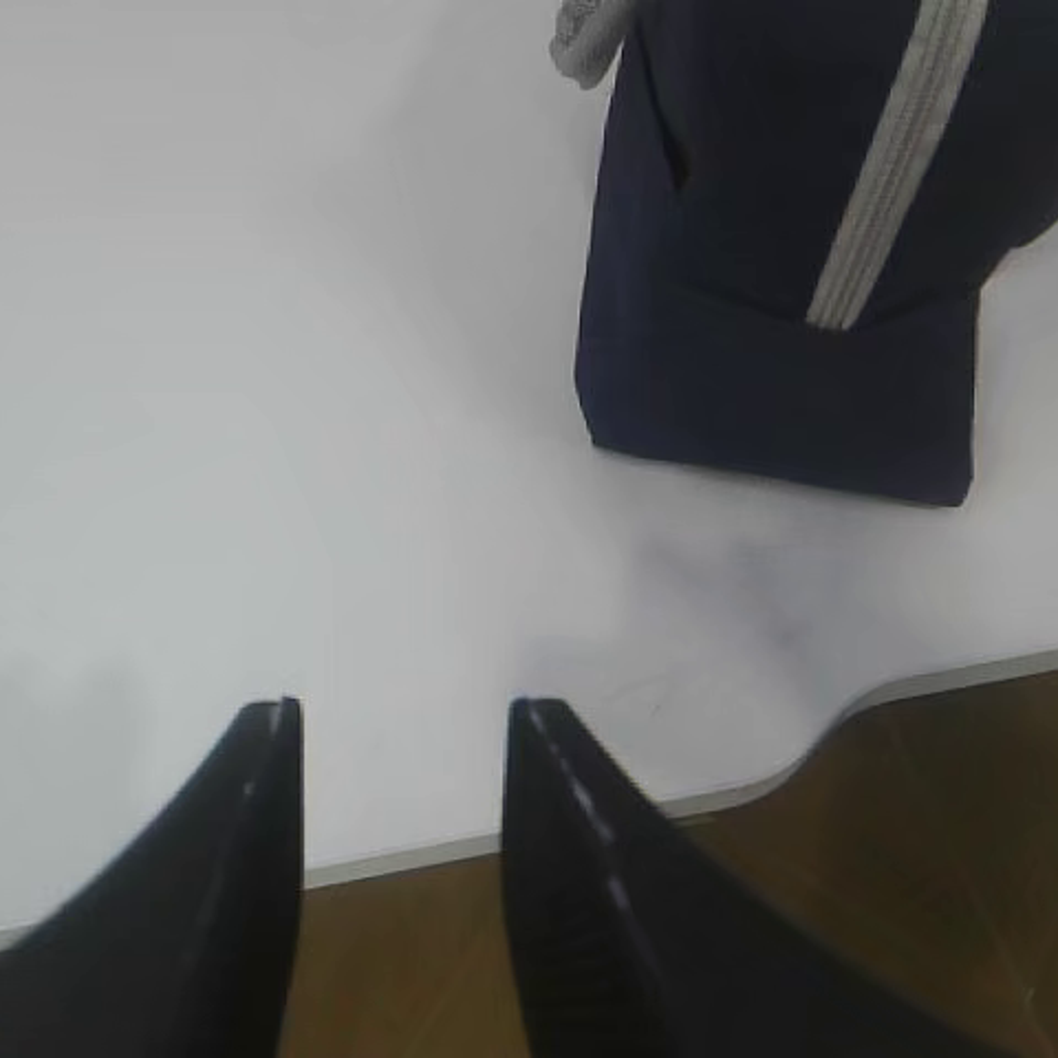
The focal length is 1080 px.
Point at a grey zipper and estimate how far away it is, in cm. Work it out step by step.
Position in the image: (944, 42)
Opposite edges: (868, 151), (924, 172)
Apparent size = sqrt((924 - 868)^2 + (172 - 151)^2) = 60 px
Actual size: about 1.6 cm
Depth = focal length * actual size / apparent size = 1080 * 1.6 / 60 = 28.8 cm
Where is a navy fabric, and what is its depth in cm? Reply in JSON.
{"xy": [748, 104], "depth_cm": 29.2}
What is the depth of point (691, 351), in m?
0.36
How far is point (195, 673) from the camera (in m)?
0.38
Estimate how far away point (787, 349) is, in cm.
34.6
